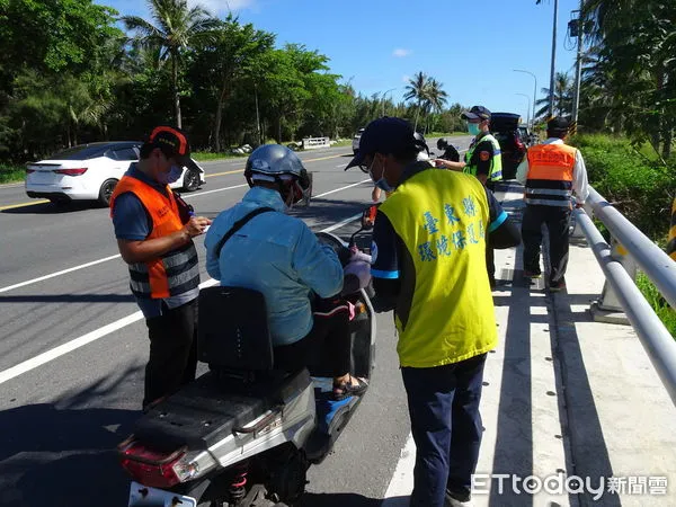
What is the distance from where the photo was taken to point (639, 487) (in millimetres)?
2832

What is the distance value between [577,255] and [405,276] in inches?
233

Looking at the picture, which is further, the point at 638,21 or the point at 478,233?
the point at 638,21

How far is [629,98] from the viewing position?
9234 millimetres

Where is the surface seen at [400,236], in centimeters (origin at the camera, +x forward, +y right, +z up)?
(230, 26, 7)

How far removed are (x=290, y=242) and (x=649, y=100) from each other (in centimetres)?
738

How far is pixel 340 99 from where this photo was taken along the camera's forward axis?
57938 mm

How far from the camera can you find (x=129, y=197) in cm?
295

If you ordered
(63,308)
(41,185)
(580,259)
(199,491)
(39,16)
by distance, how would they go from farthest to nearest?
(39,16) → (41,185) → (580,259) → (63,308) → (199,491)

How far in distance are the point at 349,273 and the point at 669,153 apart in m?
10.9

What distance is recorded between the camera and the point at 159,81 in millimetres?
42312

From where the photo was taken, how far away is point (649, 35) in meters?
7.47

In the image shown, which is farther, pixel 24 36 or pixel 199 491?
pixel 24 36

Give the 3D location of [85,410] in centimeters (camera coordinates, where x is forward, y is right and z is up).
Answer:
(380, -173, -107)

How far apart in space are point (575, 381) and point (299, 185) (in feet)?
8.42

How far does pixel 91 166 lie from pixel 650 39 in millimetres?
11195

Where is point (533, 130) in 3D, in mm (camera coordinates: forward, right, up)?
(40594, 14266, 9004)

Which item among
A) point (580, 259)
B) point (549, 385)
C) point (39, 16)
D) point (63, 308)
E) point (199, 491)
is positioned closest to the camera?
point (199, 491)

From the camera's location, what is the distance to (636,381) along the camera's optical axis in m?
3.90

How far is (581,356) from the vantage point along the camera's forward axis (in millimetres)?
4324

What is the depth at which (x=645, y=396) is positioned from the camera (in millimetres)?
3693

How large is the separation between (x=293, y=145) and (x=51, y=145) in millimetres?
18269
